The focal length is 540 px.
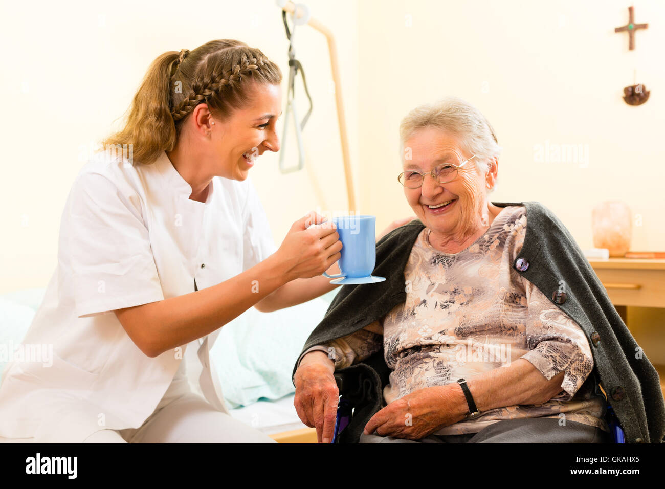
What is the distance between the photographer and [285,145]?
2.49 meters

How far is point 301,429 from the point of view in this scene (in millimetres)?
1671

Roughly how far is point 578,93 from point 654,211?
62 centimetres

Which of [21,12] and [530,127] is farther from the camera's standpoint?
[530,127]

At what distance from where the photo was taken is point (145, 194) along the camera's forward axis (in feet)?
3.87

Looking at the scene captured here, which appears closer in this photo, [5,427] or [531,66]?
[5,427]

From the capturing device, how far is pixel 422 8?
2.79 metres

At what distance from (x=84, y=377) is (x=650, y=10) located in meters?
2.55

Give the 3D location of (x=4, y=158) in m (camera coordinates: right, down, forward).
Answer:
(-1.03, -0.27, 1.71)

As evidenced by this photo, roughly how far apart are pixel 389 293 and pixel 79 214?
28.1 inches

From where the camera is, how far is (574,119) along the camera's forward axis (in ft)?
8.07

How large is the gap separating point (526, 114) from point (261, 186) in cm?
129

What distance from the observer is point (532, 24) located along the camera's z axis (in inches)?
99.1

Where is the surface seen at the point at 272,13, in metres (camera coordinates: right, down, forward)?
(-0.27, -1.05, 2.46)

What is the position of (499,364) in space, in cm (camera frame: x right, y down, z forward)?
(35, 25, 114)

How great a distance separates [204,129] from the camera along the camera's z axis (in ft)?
3.90

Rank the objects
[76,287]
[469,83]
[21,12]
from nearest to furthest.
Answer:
1. [76,287]
2. [21,12]
3. [469,83]

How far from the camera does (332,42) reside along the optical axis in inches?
93.0

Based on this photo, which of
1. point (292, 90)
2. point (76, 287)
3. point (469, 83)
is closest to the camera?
point (76, 287)

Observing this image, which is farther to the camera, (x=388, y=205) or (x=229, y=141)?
(x=388, y=205)

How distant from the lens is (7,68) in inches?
67.2

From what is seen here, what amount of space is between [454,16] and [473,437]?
2.25 m

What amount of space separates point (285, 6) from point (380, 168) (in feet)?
3.74
